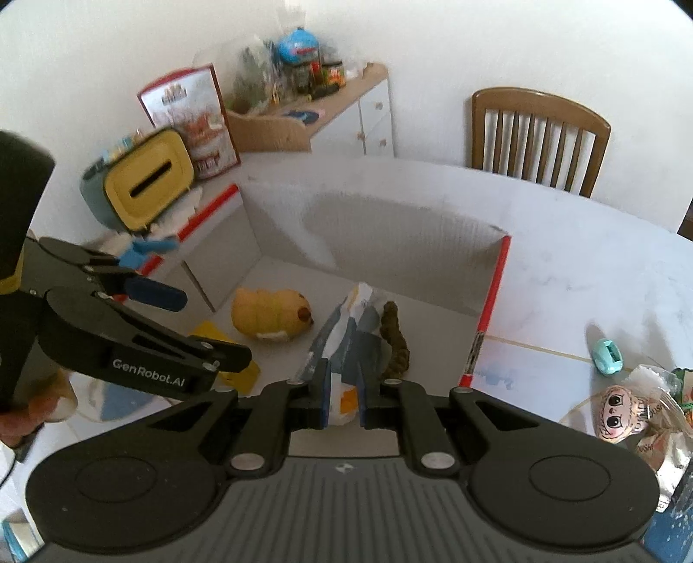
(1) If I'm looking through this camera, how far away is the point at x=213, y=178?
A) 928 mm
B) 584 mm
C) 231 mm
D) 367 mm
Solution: B
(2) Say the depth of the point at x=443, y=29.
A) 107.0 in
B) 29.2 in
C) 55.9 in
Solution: B
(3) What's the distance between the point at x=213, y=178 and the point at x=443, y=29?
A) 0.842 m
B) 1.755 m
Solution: A
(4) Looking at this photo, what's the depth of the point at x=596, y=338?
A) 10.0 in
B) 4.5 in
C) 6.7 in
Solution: A
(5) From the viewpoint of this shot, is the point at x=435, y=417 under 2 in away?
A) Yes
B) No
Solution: B
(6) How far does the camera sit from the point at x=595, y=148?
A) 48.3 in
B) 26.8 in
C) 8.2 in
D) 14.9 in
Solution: B
